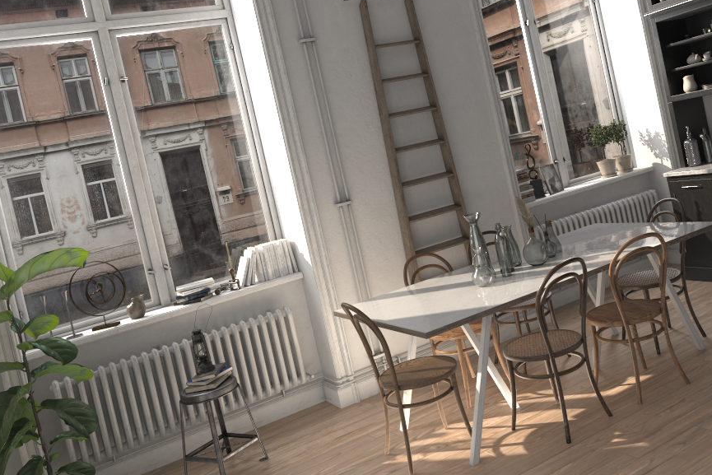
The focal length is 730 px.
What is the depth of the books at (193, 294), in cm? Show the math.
Edge pixels: (175, 294), (211, 291)
Actual size ≈ 23.8 cm
Apparent size = √((211 - 175)² + (294 - 291)²) = 36 px
Depth = focal length · actual size / apparent size = 730 · 23.8 / 36 = 482.6 cm
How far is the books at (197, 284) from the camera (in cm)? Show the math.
Edge pixels: (176, 291), (214, 280)
Actual size ≈ 26.8 cm
Apparent size = √((214 - 176)² + (291 - 280)²) = 40 px
Depth = focal length · actual size / apparent size = 730 · 26.8 / 40 = 489.1 cm
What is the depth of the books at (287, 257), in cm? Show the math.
Edge pixels: (280, 239), (289, 274)
Actual size ≈ 26.1 cm
Apparent size = √((289 - 280)² + (274 - 239)²) = 36 px
Depth = focal length · actual size / apparent size = 730 · 26.1 / 36 = 529.2 cm
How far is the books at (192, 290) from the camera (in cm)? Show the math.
Edge pixels: (175, 291), (213, 284)
Actual size ≈ 25.3 cm
Apparent size = √((213 - 175)² + (291 - 284)²) = 39 px
Depth = focal length · actual size / apparent size = 730 · 25.3 / 39 = 473.6 cm
